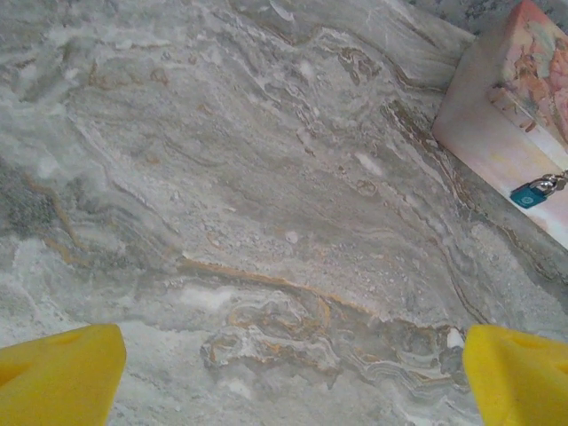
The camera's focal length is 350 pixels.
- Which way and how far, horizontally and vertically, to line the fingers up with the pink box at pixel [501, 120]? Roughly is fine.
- right by 8 in and up by 0 in
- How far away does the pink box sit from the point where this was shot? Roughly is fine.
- 13 in
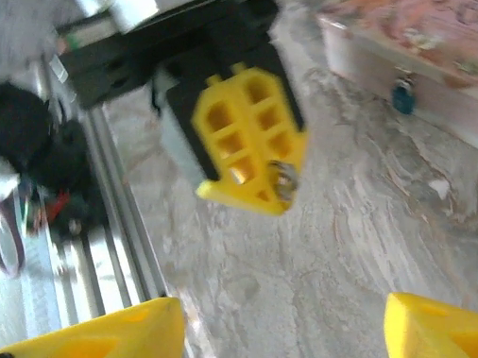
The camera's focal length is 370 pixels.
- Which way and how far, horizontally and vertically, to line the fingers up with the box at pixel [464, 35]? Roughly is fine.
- right by 7 in and up by 2 in
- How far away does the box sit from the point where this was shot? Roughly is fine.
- 14 in
